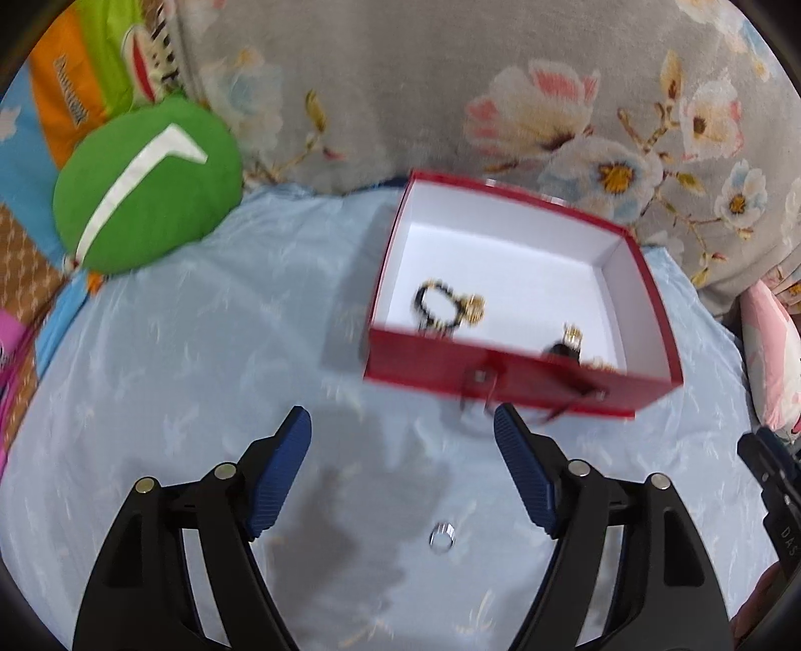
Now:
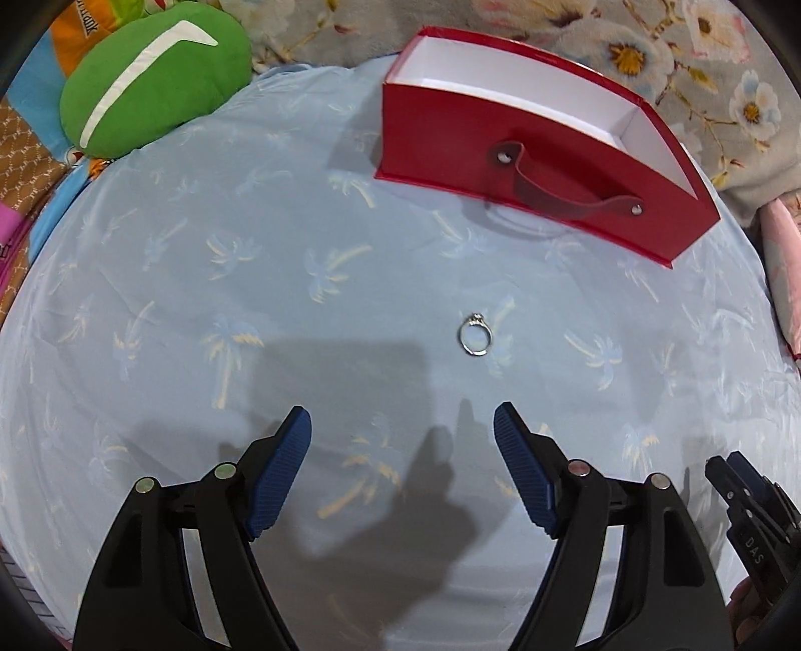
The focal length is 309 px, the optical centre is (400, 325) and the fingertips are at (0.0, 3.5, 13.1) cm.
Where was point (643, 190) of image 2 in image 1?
[607, 383]
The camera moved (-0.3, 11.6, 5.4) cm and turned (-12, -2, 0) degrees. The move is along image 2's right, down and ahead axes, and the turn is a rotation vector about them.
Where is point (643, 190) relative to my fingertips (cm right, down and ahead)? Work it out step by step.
In image 1: (607, 383)
Lens distortion: too large to triangulate
Depth by eye ≈ 17.7 cm
Right of the camera ≈ 20.0 cm
Down from the camera ≈ -11.2 cm
From the fingertips = (right, down, depth) − fingertips = (20.0, -11.2, 17.7) − (0.0, 3.5, 13.1) = (20.0, -14.7, 4.6) cm
Would the fingertips close on that exact spot? no
